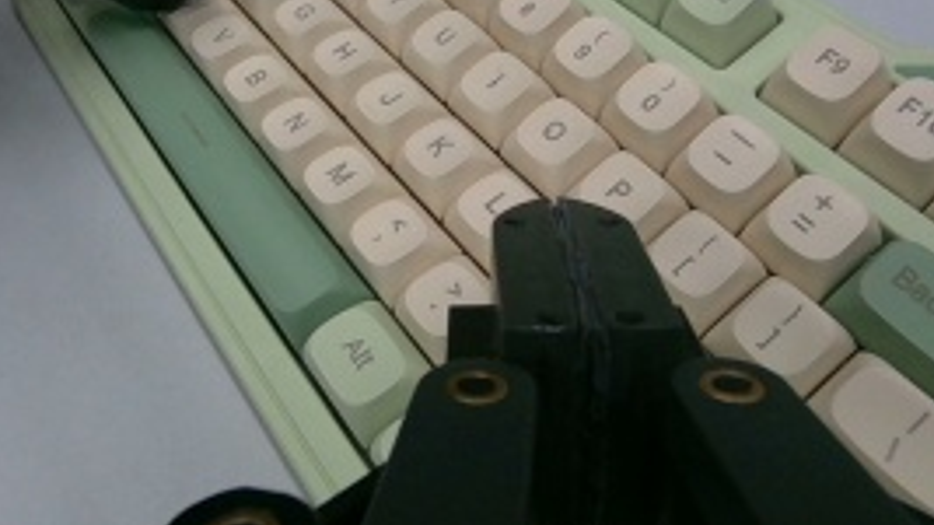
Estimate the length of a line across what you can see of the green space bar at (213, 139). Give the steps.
Real span ≈ 1.7 cm
Opposite edges: (171, 169), (237, 123)
Span in pixels = √((237 - 171)² + (169 - 123)²) = 80 px
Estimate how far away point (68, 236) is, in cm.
19.6
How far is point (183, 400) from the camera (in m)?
0.166
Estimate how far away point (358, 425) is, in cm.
12.9
